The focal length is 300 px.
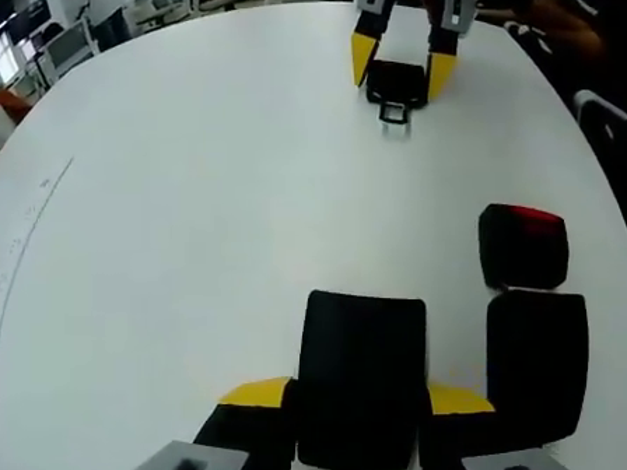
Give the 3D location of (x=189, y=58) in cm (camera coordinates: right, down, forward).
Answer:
(-17.4, -23.6, 32.3)

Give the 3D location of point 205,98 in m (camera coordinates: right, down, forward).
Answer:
(-0.109, -0.131, 0.253)

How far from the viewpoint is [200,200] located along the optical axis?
0.184 m

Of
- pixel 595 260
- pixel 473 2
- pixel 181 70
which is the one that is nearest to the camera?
pixel 595 260

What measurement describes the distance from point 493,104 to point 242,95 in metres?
0.233

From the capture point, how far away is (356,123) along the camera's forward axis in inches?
8.26

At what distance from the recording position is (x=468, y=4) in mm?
159

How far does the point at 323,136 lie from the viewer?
0.205 meters

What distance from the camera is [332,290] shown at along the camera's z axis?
0.476 ft

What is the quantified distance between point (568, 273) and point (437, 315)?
98 mm

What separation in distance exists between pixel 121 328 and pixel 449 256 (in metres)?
0.194

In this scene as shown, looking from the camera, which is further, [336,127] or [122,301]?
[336,127]

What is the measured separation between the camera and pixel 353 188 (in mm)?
177

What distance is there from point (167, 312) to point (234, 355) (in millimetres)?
48

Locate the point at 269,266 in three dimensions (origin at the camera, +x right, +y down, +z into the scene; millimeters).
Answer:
(-23, 17, 155)

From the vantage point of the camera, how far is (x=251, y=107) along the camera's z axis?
0.235 meters

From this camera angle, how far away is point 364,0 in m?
0.185

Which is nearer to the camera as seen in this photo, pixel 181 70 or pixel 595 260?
pixel 595 260

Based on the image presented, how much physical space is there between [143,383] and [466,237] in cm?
19.9

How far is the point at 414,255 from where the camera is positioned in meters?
0.150

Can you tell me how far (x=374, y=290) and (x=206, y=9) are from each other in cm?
219.2

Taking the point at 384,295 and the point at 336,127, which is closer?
the point at 384,295

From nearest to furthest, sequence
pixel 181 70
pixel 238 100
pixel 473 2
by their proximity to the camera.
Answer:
1. pixel 473 2
2. pixel 238 100
3. pixel 181 70
